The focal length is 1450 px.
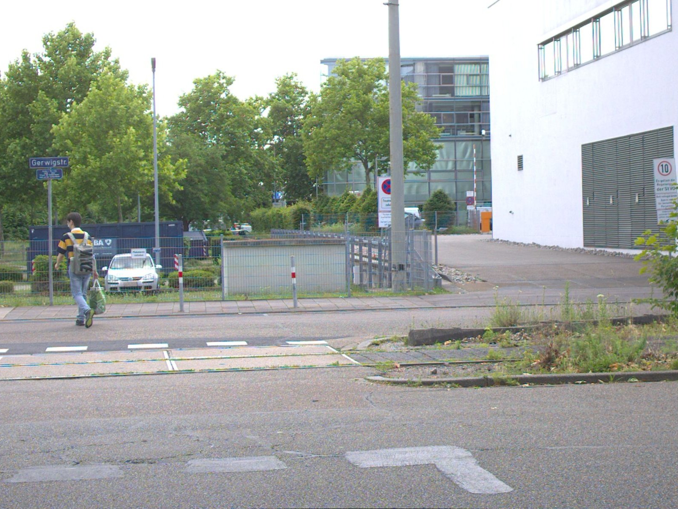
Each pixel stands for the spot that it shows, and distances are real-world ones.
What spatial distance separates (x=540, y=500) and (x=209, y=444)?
2811mm

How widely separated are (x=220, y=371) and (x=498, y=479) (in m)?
7.19

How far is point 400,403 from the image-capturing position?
1208 cm

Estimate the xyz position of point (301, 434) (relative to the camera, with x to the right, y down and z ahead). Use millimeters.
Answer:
(-265, 1264, 10273)

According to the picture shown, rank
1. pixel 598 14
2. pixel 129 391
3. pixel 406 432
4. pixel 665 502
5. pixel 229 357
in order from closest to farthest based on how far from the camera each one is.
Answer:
pixel 665 502 < pixel 406 432 < pixel 129 391 < pixel 229 357 < pixel 598 14

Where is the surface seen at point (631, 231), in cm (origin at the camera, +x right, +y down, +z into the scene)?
(875, -68, 4337)

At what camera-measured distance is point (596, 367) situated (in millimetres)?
14031

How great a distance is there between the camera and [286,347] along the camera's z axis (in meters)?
18.0

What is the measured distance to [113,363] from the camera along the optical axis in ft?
53.9

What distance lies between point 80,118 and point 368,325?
161 ft

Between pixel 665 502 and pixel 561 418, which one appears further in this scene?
pixel 561 418

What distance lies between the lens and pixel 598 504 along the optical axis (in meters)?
7.72

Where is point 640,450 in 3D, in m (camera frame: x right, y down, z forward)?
(1.95, 1.26, 9.41)

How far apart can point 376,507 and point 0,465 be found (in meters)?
2.83

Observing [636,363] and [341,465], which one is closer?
[341,465]

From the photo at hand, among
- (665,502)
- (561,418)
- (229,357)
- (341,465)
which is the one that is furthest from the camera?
(229,357)

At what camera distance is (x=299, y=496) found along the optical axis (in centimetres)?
792

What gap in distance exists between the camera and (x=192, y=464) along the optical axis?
913 centimetres

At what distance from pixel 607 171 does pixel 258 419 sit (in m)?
36.1

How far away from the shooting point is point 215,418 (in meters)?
11.3

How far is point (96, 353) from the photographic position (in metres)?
17.8

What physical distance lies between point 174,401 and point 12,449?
2890 mm

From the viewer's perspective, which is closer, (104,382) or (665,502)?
(665,502)
